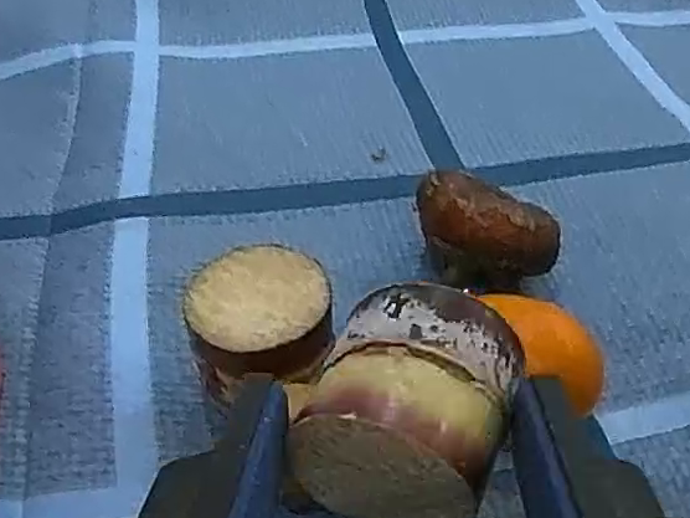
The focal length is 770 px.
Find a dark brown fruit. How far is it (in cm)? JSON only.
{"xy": [485, 237], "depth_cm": 19.7}
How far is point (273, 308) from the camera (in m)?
0.167
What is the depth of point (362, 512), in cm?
11.8
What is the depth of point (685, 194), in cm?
25.0
